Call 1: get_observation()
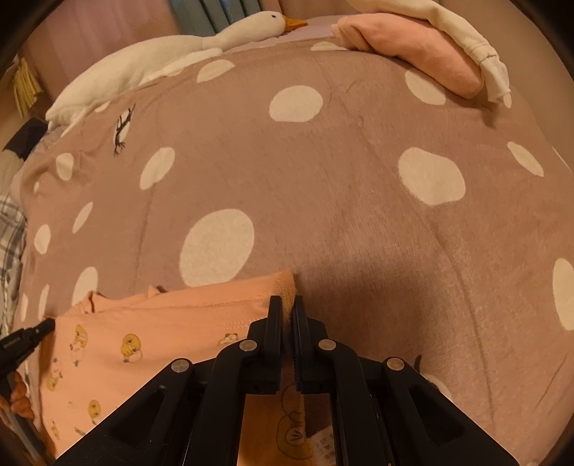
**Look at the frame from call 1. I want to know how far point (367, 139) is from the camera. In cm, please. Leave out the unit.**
18.8

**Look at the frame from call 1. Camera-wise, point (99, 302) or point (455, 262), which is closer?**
point (455, 262)

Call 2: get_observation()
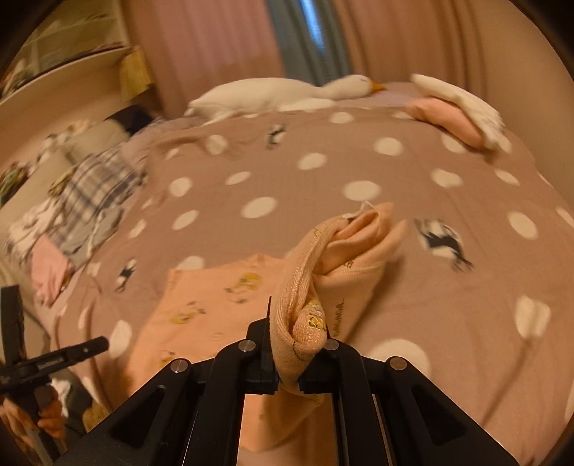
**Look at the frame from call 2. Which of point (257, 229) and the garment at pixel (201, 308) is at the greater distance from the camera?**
point (257, 229)

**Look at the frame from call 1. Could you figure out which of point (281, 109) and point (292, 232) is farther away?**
point (281, 109)

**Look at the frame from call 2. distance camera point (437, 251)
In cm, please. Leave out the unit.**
24.6

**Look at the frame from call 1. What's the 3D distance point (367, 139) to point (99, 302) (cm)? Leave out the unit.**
31.9

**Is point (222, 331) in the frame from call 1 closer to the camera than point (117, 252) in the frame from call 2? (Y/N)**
Y

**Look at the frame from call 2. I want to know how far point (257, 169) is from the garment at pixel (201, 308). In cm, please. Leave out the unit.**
42.0

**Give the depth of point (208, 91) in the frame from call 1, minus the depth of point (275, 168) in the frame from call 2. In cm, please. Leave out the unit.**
-29.3

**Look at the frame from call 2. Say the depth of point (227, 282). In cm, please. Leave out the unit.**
30.0

